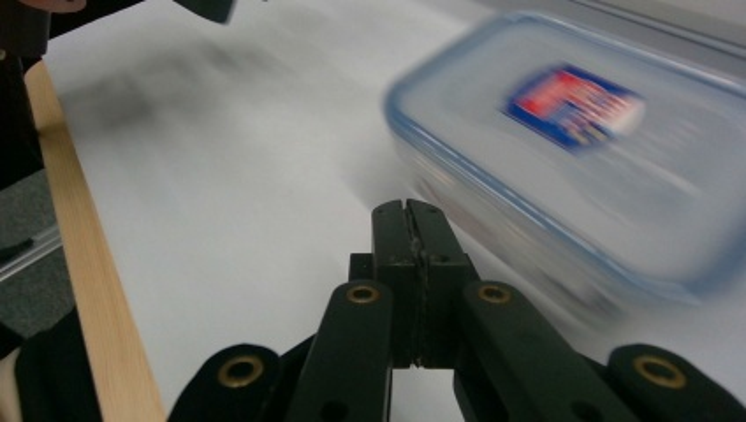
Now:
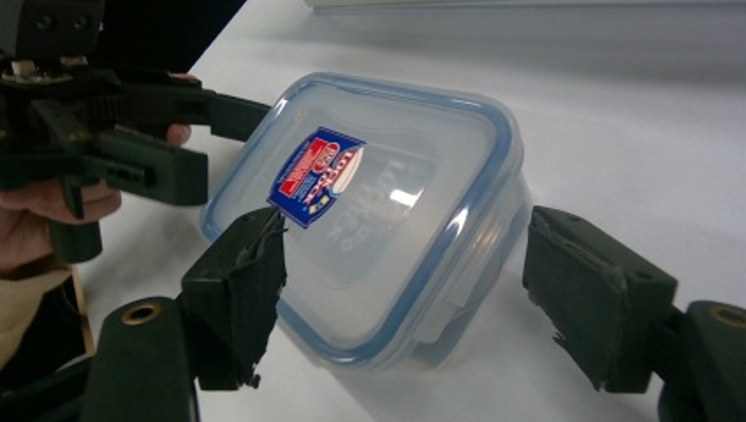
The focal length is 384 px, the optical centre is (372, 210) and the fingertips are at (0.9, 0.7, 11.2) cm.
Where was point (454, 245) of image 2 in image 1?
out of view
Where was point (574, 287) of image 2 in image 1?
out of view
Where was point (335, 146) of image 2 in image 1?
[598, 88]
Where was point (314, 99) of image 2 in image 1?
[543, 35]
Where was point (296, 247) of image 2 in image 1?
[561, 169]
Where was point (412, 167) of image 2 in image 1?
[713, 135]
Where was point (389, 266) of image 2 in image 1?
[701, 218]
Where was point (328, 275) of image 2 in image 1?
[617, 207]
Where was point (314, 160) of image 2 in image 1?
[568, 92]
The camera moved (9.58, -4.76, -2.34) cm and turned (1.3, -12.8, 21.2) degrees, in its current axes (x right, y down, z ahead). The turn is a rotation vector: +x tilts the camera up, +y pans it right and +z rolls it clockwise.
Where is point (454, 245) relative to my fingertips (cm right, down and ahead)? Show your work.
Match in image 1: out of view, so can't triangulate
Depth ≈ 9.8 cm
Right of the camera = (x − centre x) × depth ÷ focal length = (454 − 372) × 9.8 ÷ 384 = 2.1 cm
Down from the camera = (y − centre y) × depth ÷ focal length = (245 − 210) × 9.8 ÷ 384 = 0.9 cm
Offset = (right, down, depth) − fingertips = (2.1, 0.9, 9.8) − (0.9, 0.7, 11.2) = (1.2, 0.2, -1.4) cm
Between the fingers? yes
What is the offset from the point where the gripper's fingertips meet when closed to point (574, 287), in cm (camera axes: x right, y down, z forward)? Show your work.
Match in image 1: out of view, so can't triangulate
Depth ≈ 7.8 cm
Right of the camera = (x − centre x) × depth ÷ focal length = (574 − 372) × 7.8 ÷ 384 = 4.1 cm
Down from the camera = (y − centre y) × depth ÷ focal length = (287 − 210) × 7.8 ÷ 384 = 1.6 cm
Offset = (right, down, depth) − fingertips = (4.1, 1.6, 7.8) − (0.9, 0.7, 11.2) = (3.2, 0.9, -3.4) cm
Between the fingers? maybe
